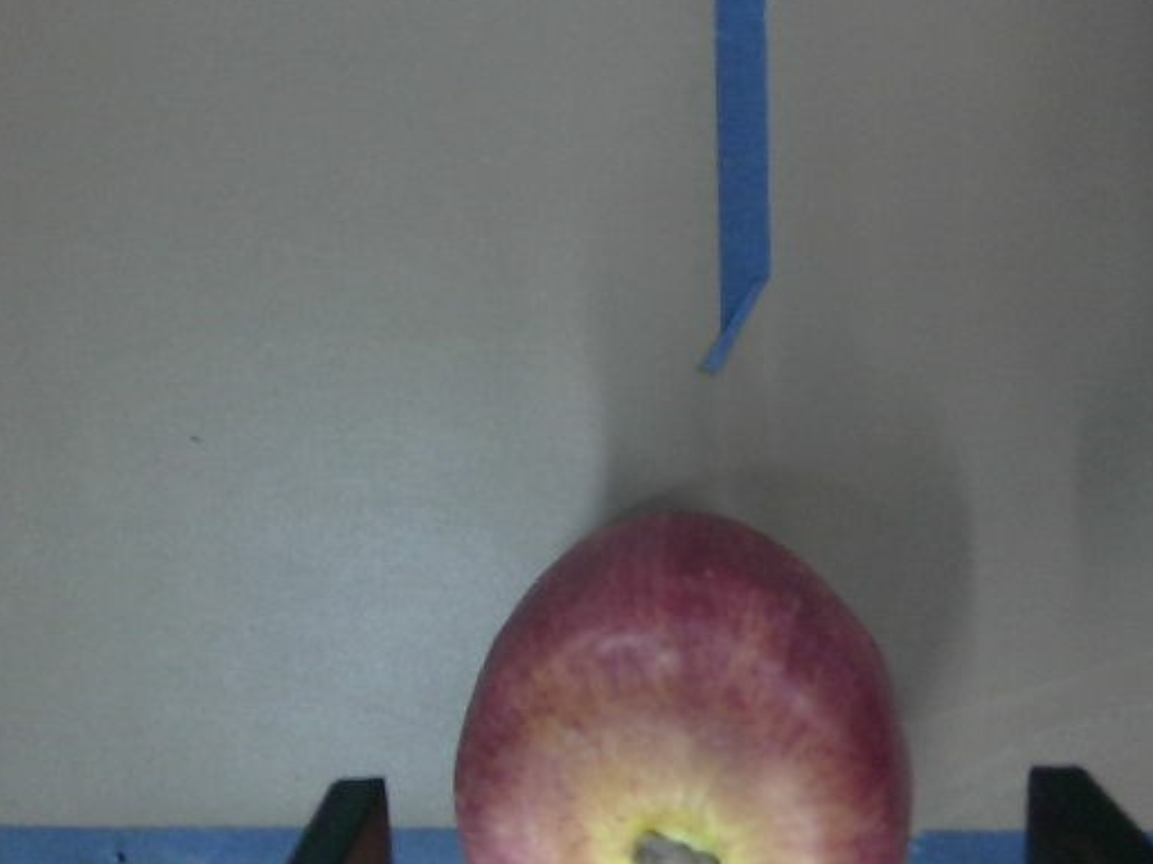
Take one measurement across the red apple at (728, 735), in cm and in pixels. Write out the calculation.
True size: about 7.0 cm
Opposite edges: (462, 735), (899, 735)
Size in the image = 899 - 462 = 437 px
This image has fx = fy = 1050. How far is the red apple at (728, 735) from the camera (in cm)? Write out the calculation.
Distance from the camera = focal length * true size / size in the image = 1050 * 7.0 / 437 = 16.8 cm
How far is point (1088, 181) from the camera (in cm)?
19.9
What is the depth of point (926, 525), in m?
0.21
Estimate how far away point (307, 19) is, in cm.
20.8
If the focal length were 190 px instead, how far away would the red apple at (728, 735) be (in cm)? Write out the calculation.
Distance from the camera = focal length * true size / size in the image = 190 * 7.0 / 437 = 3.0 cm
